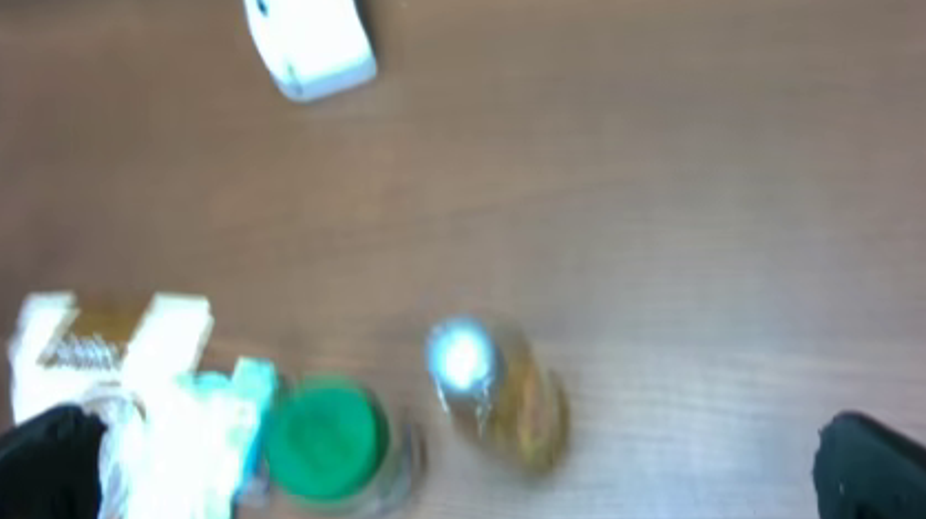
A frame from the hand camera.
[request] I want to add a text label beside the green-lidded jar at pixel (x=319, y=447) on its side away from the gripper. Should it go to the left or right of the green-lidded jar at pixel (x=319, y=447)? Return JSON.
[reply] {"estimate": "left"}
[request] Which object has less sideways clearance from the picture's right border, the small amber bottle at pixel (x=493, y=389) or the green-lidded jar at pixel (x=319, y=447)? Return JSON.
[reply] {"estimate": "the small amber bottle"}
